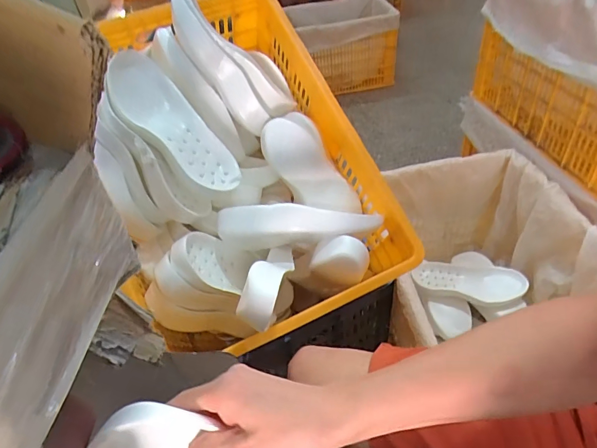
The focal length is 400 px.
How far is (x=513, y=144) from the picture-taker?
1188mm

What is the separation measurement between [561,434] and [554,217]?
68.3cm

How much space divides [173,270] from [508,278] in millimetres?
917

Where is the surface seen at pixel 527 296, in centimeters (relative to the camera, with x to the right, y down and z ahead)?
(62.0, 19.6, 106.9)

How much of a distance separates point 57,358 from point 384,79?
2835mm

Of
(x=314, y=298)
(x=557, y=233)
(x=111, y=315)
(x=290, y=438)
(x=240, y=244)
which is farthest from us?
(x=557, y=233)

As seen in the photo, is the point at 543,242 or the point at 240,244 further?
the point at 543,242

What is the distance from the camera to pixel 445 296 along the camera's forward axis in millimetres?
1110

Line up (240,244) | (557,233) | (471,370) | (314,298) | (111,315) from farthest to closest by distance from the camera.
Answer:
1. (557,233)
2. (314,298)
3. (240,244)
4. (111,315)
5. (471,370)

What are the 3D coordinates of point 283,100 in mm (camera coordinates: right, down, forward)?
(-30, -251, 803)

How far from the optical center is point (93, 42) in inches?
10.23

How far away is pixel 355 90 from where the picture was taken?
276.1 cm

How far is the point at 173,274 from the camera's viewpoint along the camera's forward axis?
62.0cm

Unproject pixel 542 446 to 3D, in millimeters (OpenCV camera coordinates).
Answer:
(236, 215, 382)

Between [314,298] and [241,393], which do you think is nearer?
[241,393]

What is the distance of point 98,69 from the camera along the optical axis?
10.56 inches

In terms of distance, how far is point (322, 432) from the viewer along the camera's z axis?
280 millimetres

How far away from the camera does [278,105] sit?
780 millimetres

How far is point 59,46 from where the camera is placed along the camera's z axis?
10.37 inches

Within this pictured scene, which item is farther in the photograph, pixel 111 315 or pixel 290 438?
pixel 111 315

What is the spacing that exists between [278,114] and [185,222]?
0.926ft

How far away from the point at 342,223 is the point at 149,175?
1.071 feet

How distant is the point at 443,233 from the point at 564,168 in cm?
38.5
